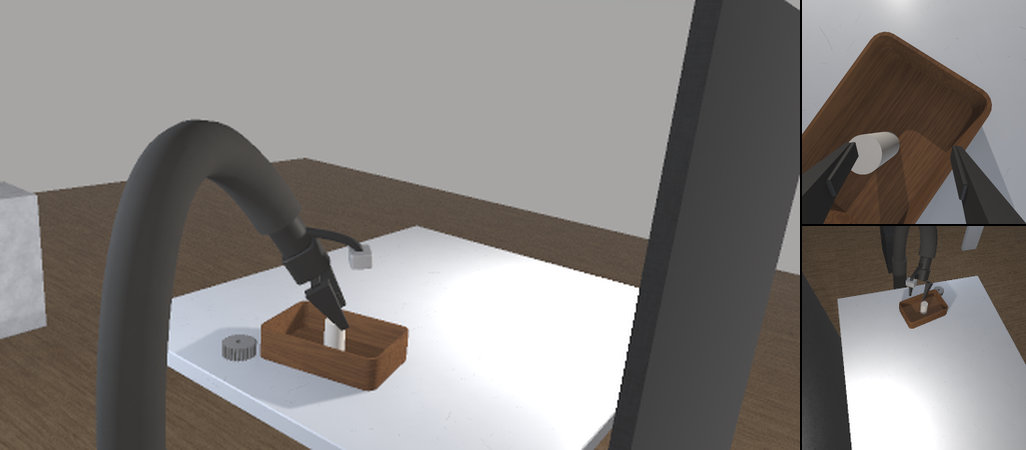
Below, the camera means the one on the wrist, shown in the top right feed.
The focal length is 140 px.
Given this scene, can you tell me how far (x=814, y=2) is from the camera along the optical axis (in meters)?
0.23

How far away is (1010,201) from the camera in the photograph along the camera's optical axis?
0.16m

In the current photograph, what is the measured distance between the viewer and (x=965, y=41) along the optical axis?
186 mm

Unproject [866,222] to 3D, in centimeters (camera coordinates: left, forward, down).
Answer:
(6.0, 18.0, 14.0)

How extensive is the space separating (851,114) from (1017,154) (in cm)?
21.9

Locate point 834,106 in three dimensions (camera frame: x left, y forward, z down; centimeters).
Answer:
(8.6, 15.6, -0.6)

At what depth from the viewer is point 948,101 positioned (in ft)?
0.58

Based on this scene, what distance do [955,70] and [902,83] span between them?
0.243ft

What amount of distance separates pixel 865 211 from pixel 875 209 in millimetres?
14

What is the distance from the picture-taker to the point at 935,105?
18.0 cm

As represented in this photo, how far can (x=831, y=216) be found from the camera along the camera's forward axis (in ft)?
0.56

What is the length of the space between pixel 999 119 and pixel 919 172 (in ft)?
0.40

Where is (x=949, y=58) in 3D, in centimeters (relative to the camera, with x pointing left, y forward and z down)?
(-4.9, 18.7, -7.3)

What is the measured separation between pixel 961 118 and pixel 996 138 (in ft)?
0.16

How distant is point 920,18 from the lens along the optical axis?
19.8 centimetres

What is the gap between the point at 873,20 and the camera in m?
0.21

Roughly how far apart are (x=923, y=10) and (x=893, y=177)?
0.771 ft

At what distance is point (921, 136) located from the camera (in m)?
0.18
